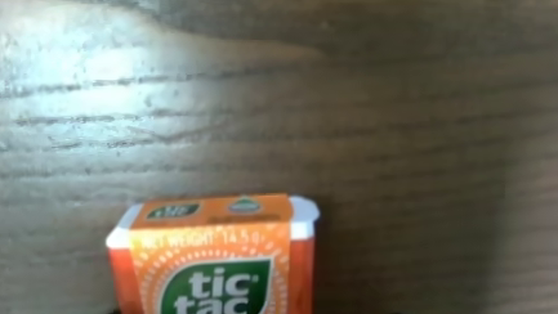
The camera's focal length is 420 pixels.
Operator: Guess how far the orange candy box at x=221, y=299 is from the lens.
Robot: 7.5 cm or so.
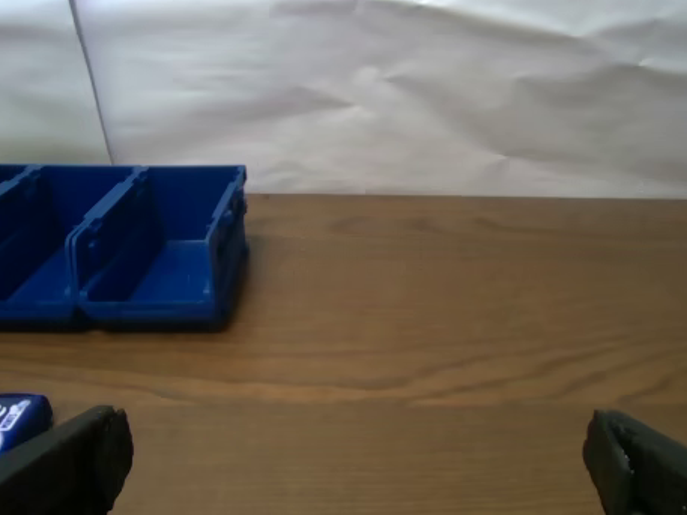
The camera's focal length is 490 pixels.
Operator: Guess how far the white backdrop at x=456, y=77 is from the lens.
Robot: 54.3 cm or so.
